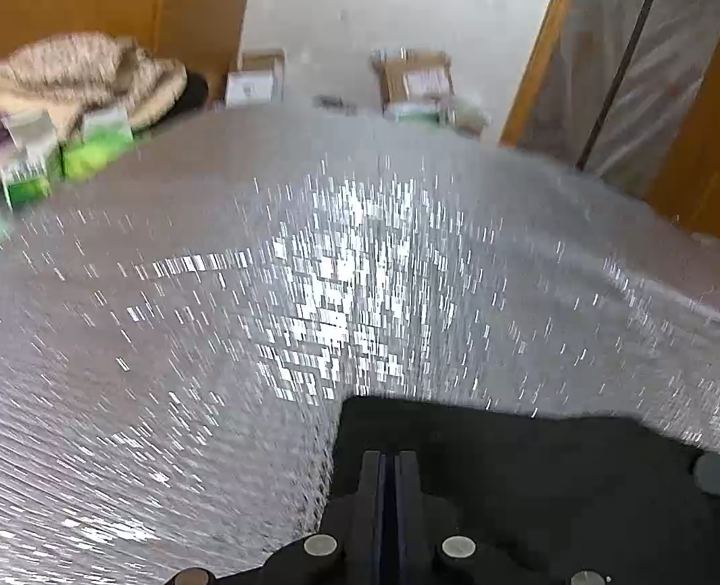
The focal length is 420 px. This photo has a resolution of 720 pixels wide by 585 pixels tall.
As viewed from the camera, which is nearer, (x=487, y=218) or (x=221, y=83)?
(x=487, y=218)

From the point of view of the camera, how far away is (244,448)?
13.7 centimetres

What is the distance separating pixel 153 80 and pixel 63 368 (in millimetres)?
653

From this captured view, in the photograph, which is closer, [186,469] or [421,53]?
[186,469]

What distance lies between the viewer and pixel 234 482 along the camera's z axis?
0.411 ft

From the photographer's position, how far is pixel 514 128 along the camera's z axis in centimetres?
129.3

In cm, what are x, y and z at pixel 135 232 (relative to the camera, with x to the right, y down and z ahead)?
(-13.9, -4.1, 23.0)

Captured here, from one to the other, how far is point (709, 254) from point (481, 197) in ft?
1.48

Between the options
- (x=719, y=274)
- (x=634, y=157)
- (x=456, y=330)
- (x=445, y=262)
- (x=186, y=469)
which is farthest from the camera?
(x=634, y=157)

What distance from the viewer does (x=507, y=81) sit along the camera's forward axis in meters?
1.20

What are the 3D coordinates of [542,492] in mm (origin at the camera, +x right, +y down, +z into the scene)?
(66, 71, 126)

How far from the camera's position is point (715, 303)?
0.33 meters

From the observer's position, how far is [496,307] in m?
0.23

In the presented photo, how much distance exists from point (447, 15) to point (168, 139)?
3.743 ft

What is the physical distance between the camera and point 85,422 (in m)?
0.13

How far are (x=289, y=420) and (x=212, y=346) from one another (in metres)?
0.05

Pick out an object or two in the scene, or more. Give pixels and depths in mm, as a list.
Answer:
- silver quilted mat [195, 386]: 154 mm

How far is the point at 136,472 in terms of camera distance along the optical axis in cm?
12.0
